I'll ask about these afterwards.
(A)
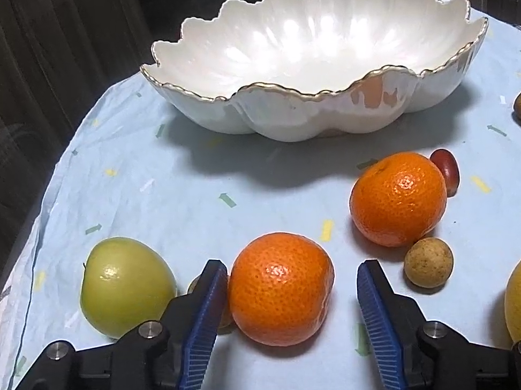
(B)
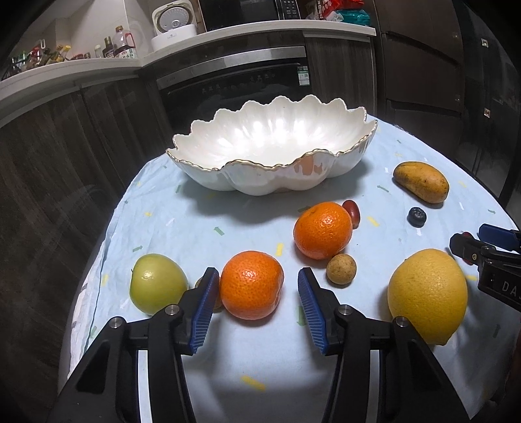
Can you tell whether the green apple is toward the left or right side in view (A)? left
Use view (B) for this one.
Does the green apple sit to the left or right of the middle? left
